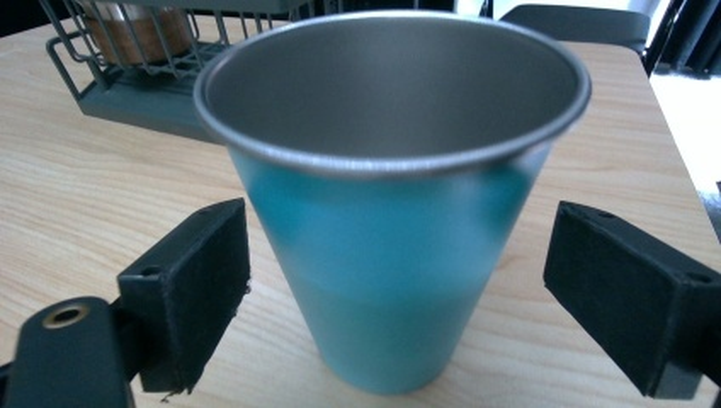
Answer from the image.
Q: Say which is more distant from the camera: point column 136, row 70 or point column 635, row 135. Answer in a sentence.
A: Point column 136, row 70 is farther.
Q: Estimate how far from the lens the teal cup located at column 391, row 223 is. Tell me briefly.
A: Around 2.6 inches.
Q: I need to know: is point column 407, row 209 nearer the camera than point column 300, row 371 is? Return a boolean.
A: true
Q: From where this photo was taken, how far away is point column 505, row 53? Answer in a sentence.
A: The depth is 4.0 inches.
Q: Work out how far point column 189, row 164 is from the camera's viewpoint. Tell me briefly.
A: 10.2 inches from the camera.
